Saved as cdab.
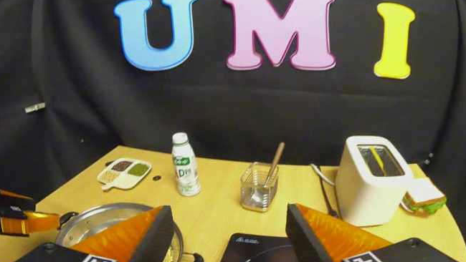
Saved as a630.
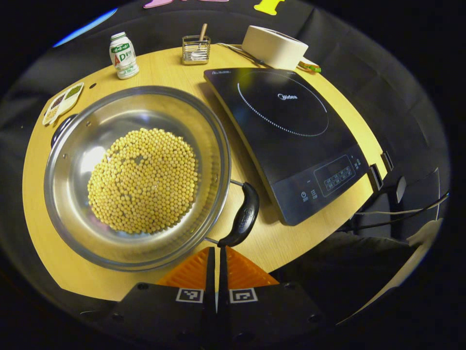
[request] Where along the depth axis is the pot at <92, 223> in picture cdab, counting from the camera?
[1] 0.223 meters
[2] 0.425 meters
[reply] [2] 0.425 meters
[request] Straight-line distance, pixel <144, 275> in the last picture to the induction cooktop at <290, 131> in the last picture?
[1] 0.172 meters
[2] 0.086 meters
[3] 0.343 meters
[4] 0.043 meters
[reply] [3] 0.343 meters
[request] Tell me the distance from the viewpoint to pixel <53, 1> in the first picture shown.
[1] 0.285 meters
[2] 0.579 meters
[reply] [2] 0.579 meters
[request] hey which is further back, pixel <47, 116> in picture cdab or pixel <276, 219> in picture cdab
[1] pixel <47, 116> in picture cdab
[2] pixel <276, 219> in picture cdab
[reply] [1] pixel <47, 116> in picture cdab
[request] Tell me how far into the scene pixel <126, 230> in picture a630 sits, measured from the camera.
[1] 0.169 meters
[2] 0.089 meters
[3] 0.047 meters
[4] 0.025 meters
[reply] [1] 0.169 meters
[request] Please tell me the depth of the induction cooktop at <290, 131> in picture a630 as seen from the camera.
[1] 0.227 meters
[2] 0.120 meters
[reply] [1] 0.227 meters
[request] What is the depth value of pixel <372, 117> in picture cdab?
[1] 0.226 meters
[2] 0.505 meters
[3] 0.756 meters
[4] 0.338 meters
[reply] [3] 0.756 meters
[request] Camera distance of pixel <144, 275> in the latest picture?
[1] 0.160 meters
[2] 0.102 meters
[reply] [1] 0.160 meters
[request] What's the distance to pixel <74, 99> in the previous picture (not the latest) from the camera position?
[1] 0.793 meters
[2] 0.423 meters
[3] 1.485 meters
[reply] [1] 0.793 meters
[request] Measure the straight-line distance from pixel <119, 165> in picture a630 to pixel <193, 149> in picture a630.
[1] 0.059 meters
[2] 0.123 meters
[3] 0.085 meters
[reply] [2] 0.123 meters
